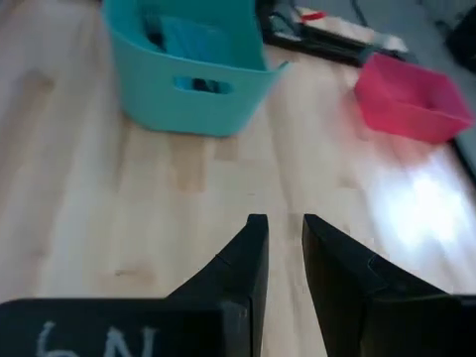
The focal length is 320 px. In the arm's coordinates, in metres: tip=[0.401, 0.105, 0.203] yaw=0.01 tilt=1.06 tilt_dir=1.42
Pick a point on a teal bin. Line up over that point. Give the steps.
Teal bin: at (197, 68)
Going straight down, the gripper lands at: (205, 349)
Error right in the picture ~ -0.047 m
Error up in the picture ~ 0.203 m
Picture right, in the arm's axes = (cos(yaw), sin(yaw)) = (cos(0.01), sin(0.01)) = (1.000, 0.010)
Picture up, in the arm's axes = (-sin(yaw), cos(yaw)) = (-0.010, 1.000)
Move = error right * picture right + error up * picture up = -0.047 * (1.000, 0.010) + 0.203 * (-0.010, 1.000) = (-0.049, 0.203) m
New position = tip + move = (0.401, 0.105) + (-0.049, 0.203) = (0.352, 0.308) m
Length of the move = sqrt((-0.049)**2 + 0.203**2) = 0.209 m
Lined up already (within 0.02 m)? 0.209 >= 0.02, so no
